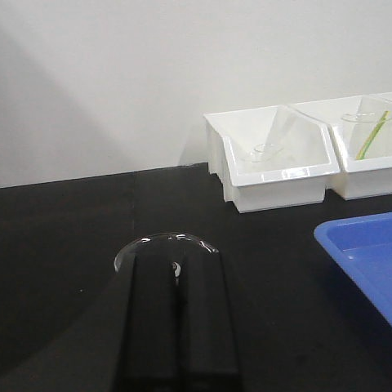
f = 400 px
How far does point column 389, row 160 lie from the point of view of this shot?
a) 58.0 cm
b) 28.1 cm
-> a
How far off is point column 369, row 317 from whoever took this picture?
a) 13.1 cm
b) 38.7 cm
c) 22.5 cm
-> b
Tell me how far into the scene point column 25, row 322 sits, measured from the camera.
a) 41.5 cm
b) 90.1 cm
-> a
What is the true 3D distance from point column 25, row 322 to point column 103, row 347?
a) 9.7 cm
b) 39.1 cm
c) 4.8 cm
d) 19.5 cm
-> b
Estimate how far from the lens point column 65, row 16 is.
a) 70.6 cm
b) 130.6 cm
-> a
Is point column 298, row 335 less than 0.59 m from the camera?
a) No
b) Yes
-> b
